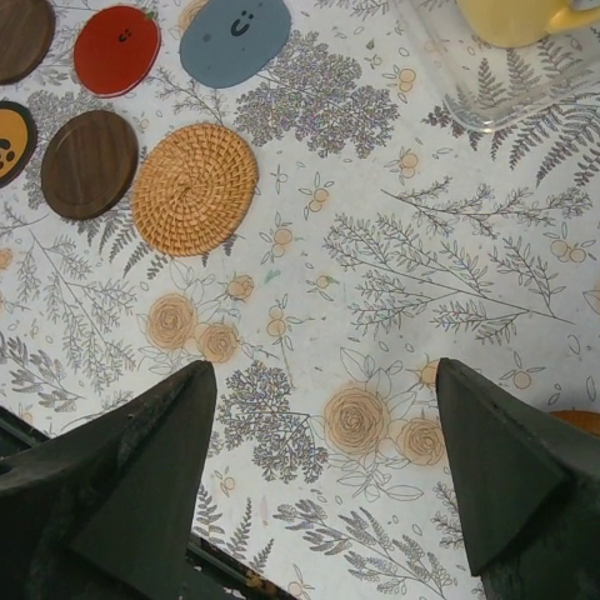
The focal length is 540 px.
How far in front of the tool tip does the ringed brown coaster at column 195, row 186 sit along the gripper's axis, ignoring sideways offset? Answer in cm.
22.7 cm
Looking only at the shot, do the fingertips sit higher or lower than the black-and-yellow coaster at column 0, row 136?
lower
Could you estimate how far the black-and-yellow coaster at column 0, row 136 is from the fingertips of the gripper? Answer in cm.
44.8 cm
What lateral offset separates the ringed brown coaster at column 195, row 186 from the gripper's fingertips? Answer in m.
left by 0.093 m
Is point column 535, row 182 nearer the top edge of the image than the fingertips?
yes
